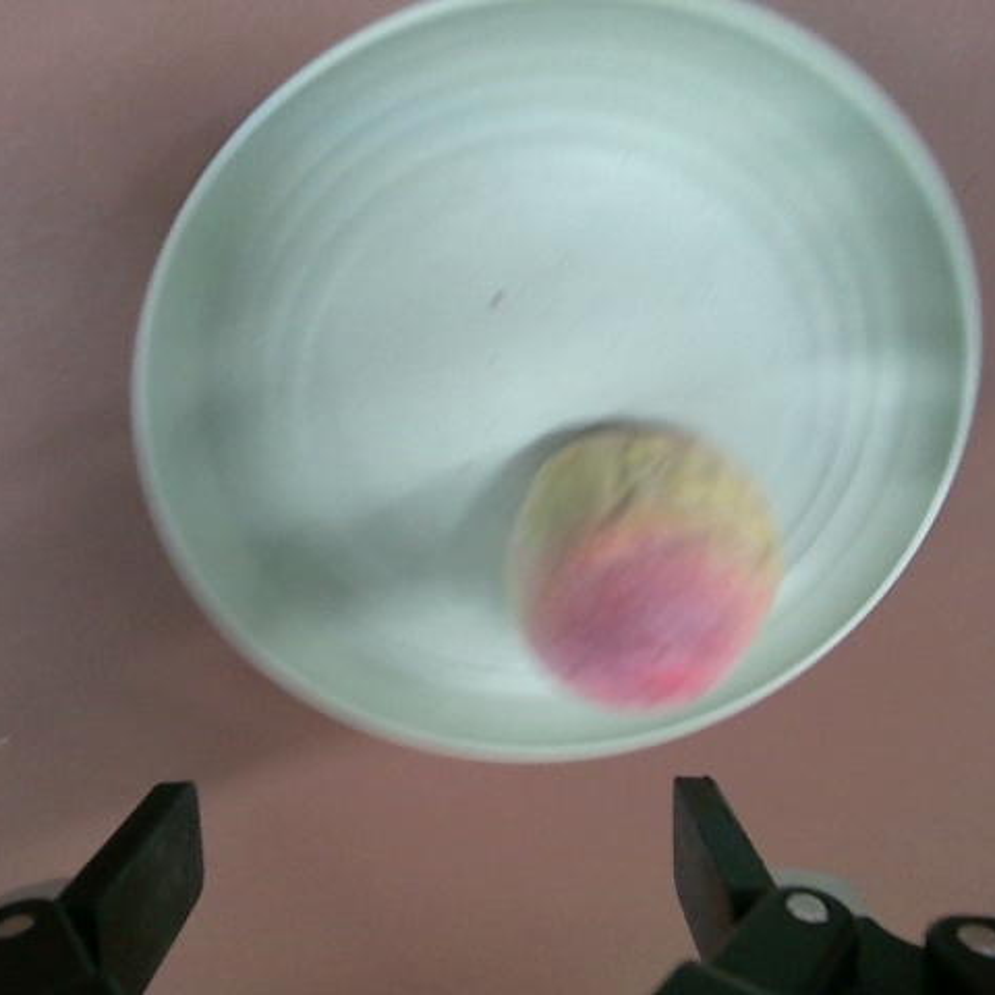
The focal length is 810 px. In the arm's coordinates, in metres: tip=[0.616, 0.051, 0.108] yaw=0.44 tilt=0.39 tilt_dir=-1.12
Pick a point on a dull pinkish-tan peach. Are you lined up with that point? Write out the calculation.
Dull pinkish-tan peach: at (643, 554)
Going straight down, the gripper lands at: (450, 530)
Error right in the picture ≈ 0.052 m
Error up in the picture ≈ 0.015 m (measured in the arm's xy plane; from this camera angle, the point appears below the landing spot)
Picture right, in the arm's axes = (cos(yaw), sin(yaw)) = (cos(0.44), sin(0.44)) = (0.905, 0.426)
Picture up, in the arm's axes = (-sin(yaw), cos(yaw)) = (-0.426, 0.905)
Move = error right × picture right + error up × picture up = 0.052 × (0.905, 0.426) + 0.015 × (-0.426, 0.905) = (0.041, 0.036) m
Target = tip + move = (0.616, 0.051) + (0.041, 0.036) = (0.657, 0.087) m
Length of the move = √(0.041² + 0.036²) = 0.055 m
Lined up (within 0.02 m)? 0.055 ≥ 0.02, so no
